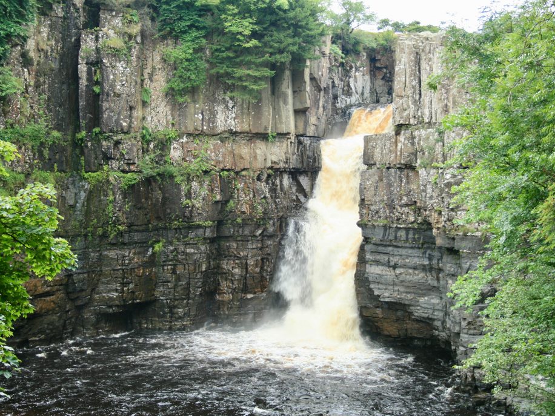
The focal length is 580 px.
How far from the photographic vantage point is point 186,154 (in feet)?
109

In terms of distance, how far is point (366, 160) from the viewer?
3055cm

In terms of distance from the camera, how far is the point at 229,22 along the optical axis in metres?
32.7

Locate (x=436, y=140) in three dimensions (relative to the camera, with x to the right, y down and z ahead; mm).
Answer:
(7359, -3140, 26854)

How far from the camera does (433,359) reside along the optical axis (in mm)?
27416

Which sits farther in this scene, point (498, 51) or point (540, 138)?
point (498, 51)

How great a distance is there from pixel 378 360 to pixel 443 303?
4.03 m

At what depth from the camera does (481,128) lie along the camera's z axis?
17.0 metres

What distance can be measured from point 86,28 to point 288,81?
11.8m

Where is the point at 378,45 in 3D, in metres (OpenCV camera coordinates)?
(7.79, -12.58, 44.84)

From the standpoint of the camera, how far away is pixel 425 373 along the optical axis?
25.3m

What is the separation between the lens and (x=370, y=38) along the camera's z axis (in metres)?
44.7

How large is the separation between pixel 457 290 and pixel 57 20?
24993mm

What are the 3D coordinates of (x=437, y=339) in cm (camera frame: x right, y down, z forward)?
(782, 641, 2830)

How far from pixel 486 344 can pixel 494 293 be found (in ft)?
25.8

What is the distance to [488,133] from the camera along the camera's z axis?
55.1ft

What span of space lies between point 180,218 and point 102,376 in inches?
408

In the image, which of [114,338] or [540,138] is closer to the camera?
[540,138]

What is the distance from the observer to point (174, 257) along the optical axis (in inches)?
1272

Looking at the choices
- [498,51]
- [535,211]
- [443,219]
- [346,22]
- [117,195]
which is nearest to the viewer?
[535,211]

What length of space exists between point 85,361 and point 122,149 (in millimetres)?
11468

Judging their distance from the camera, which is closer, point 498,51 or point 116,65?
point 498,51

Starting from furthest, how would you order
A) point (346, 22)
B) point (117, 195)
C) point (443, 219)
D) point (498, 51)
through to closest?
point (346, 22), point (117, 195), point (443, 219), point (498, 51)
